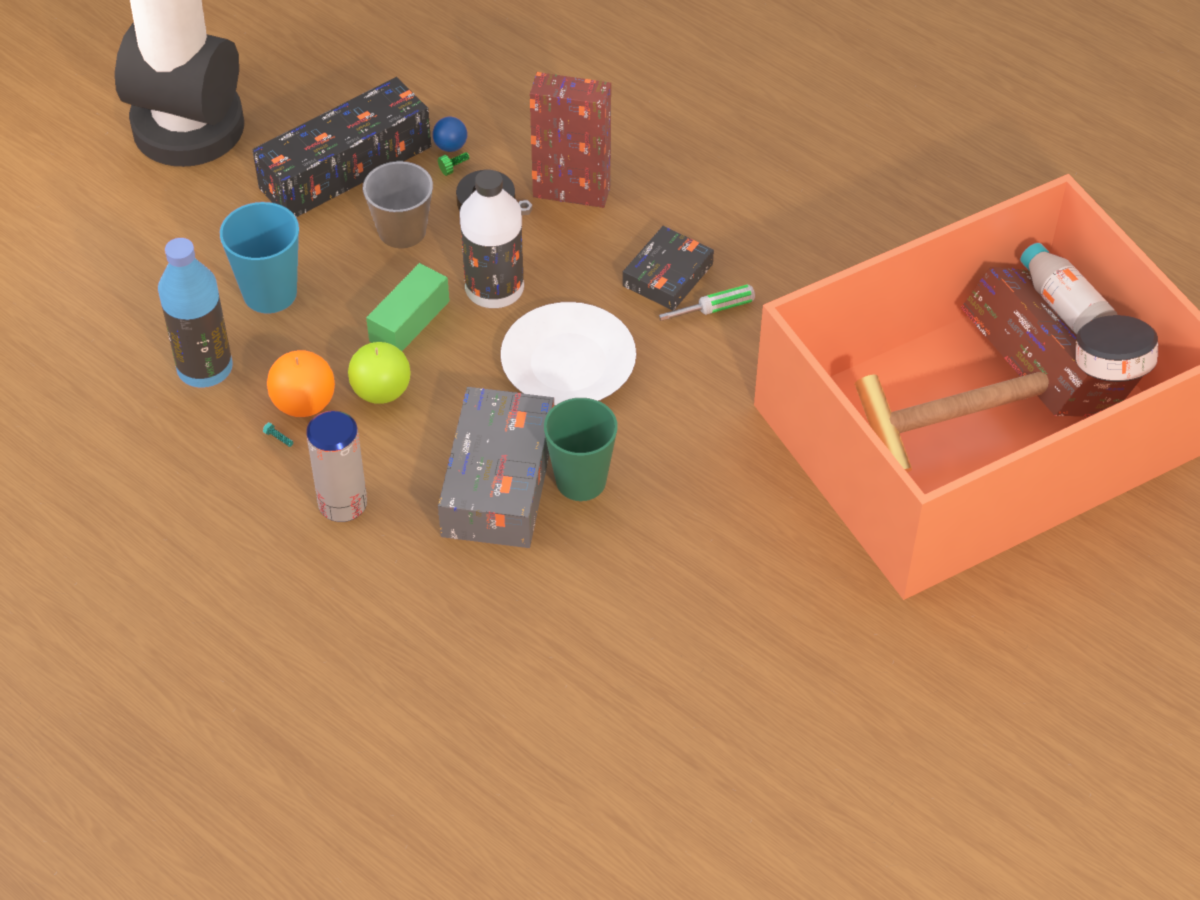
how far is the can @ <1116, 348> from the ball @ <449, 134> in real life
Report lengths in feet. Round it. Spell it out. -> Three feet.
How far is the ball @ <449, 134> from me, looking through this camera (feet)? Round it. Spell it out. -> Nine feet.
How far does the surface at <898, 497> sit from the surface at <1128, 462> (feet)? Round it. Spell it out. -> One foot.
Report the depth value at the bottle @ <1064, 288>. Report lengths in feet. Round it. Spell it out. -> Eight feet.
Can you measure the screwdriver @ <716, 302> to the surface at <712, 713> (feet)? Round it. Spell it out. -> Two feet.
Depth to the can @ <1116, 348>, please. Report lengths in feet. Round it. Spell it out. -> Eight feet.
